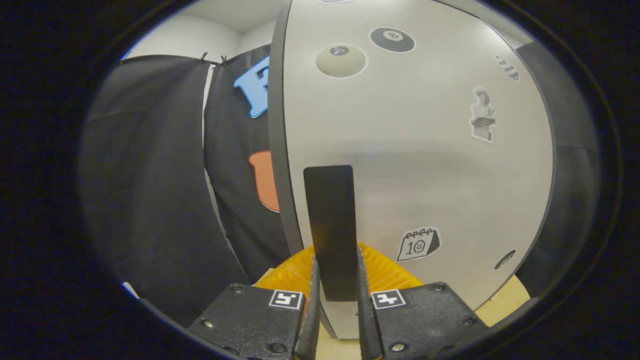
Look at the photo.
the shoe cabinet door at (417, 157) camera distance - 127 millimetres
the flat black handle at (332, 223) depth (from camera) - 115 millimetres
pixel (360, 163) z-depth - 135 millimetres
